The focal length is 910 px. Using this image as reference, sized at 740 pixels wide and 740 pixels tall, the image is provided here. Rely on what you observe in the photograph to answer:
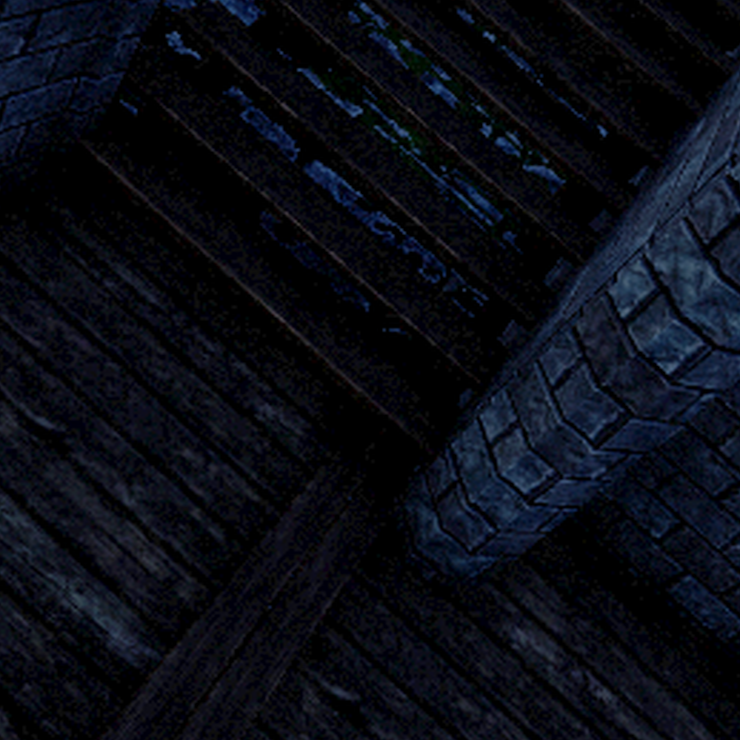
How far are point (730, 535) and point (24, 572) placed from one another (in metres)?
2.84

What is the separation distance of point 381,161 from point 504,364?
1.10 m

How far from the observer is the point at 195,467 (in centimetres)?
349

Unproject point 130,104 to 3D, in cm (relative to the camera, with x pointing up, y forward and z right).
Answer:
(138, 457, -121)

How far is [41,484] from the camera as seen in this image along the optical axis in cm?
314

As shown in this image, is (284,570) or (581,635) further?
(581,635)

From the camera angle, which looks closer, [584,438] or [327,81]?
[584,438]

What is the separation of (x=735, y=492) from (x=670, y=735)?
1023mm

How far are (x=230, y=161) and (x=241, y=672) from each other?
203 cm

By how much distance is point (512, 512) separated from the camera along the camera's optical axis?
11.2 ft

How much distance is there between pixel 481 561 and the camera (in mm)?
3669

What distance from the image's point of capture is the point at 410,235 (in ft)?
17.0

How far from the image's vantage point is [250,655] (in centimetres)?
314

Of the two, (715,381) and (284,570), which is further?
(284,570)

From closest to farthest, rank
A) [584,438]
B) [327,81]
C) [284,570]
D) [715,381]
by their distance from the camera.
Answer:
[715,381] < [584,438] < [284,570] < [327,81]

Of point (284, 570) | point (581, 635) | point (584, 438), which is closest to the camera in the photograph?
point (584, 438)

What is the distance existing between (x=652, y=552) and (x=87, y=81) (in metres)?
3.18

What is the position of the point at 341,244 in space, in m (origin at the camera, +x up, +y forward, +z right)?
(0.57, 3.96, -0.12)

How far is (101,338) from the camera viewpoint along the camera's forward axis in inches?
142

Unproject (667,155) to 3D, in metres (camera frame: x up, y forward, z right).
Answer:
(1.11, 4.48, 1.52)

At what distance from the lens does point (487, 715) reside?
353 centimetres

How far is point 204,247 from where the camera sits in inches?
148

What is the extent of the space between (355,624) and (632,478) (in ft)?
4.74
